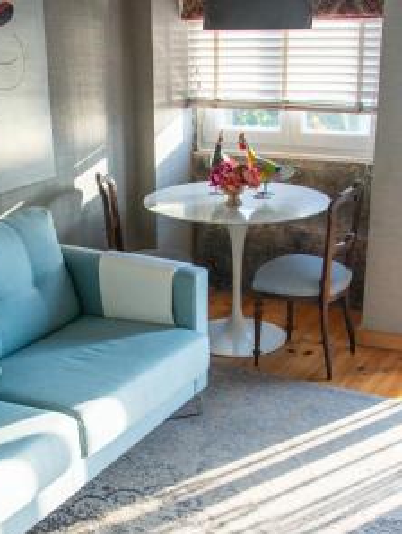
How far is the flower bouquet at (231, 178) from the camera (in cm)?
378.3
